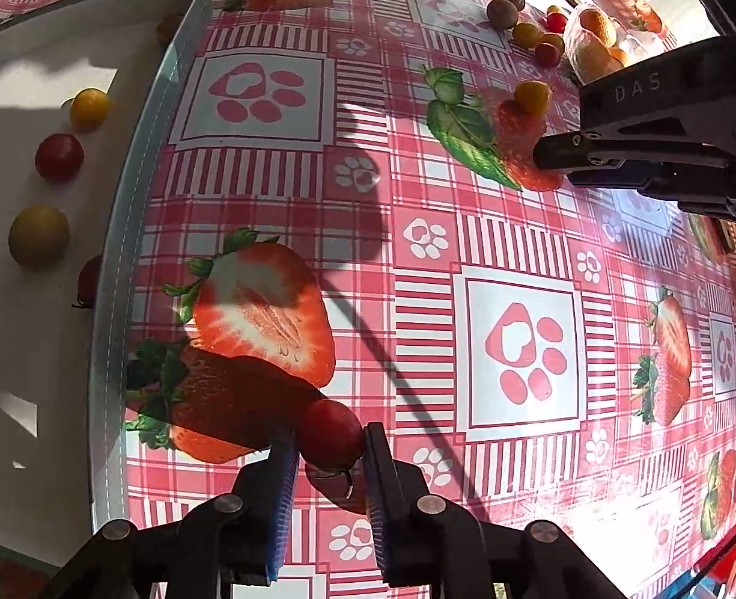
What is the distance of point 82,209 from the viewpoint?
12.4cm

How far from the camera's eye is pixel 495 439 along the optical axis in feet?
0.474

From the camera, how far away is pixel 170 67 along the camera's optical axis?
0.124m

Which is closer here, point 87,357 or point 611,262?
point 87,357

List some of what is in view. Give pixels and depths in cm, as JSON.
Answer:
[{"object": "red checked tablecloth", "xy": [448, 288], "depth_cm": 15.5}, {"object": "round red cherry tomato", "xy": [332, 433], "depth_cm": 10.5}]

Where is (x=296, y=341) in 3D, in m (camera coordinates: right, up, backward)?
(-0.027, -0.016, -0.136)

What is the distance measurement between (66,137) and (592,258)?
0.270 metres

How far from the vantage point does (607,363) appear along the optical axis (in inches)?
6.65

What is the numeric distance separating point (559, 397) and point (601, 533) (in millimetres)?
92

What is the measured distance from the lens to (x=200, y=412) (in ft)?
0.399

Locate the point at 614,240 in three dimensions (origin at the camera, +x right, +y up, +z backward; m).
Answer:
(0.153, 0.040, -0.191)

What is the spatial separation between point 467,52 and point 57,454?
31.4cm

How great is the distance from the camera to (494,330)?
0.511 ft

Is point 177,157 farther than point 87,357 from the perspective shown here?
Yes

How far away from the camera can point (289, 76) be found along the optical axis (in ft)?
0.544

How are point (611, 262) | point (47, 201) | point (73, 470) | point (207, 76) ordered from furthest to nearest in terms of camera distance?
1. point (611, 262)
2. point (207, 76)
3. point (47, 201)
4. point (73, 470)

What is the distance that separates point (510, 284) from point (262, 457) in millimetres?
129

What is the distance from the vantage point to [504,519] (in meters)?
0.137
